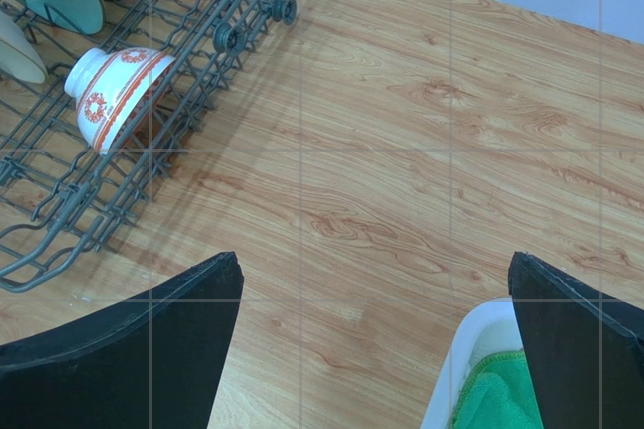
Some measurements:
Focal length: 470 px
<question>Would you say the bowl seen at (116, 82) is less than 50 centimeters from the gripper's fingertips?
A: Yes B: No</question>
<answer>A</answer>
